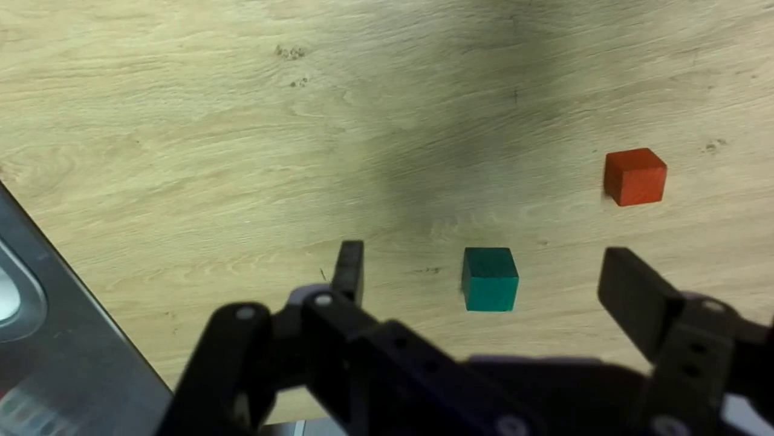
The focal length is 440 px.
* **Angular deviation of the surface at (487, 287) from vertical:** 79°
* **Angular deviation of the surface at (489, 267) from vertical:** 0°
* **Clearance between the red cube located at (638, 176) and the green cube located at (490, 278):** 11.3 cm
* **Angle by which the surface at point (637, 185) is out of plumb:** 82°
